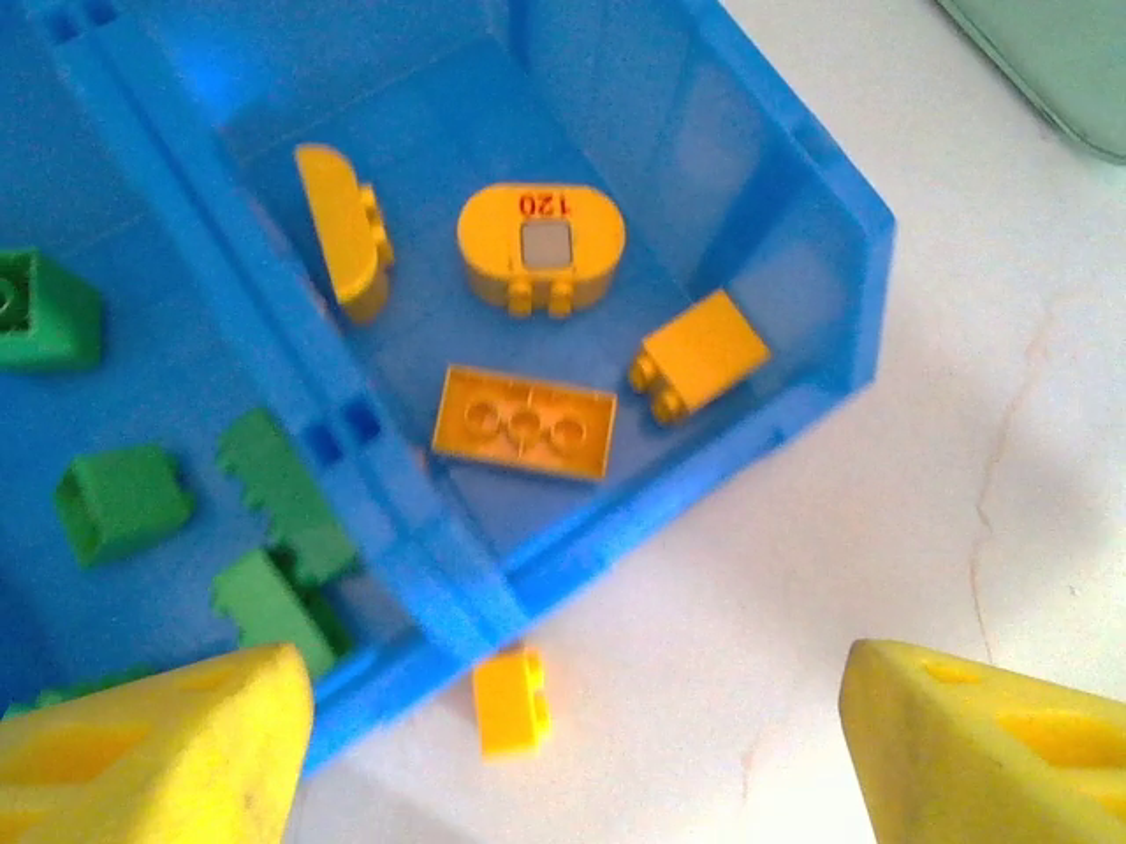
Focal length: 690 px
Query: The flat plate near x=525, y=422 is where the small block near x=701, y=352 has to end up. Which way does it move, left or right?
1) left
2) right
Result: 1)
Query: For grasp planning: is the width of the small block near x=701, y=352 more than 0.05 meters?
1) Yes
2) No
Result: 2)
Query: Please say whether the flat plate near x=525, y=422 is too wide for gripper fingers that open to 0.052 meters.
1) Yes
2) No
Result: 2)
